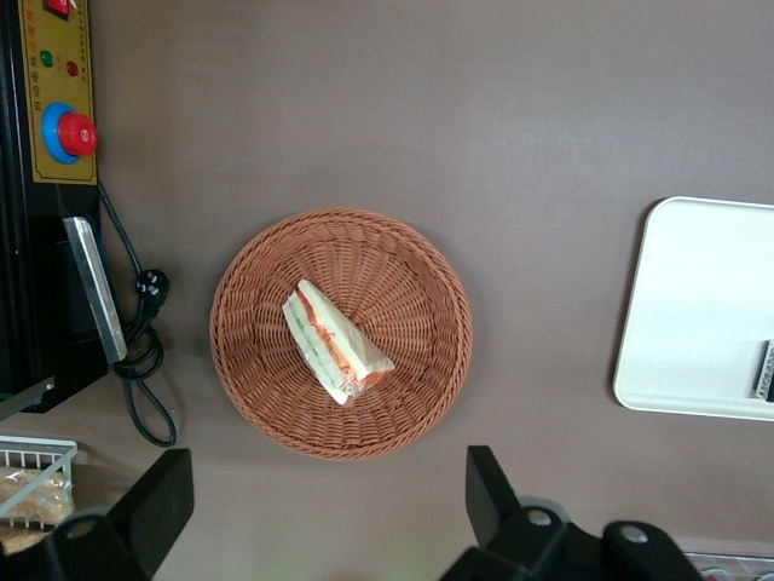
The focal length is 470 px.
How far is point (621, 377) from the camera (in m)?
0.589
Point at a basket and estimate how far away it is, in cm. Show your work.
Location: (371, 265)
Endpoints: (211, 334), (471, 334)
Span in the image = 471 - 211 = 260 px
True span: about 29.1 cm
Distance = focal length * true span / span in the image = 470 * 29.1 / 260 = 52.6 cm
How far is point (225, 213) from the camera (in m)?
0.552
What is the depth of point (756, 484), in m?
0.619
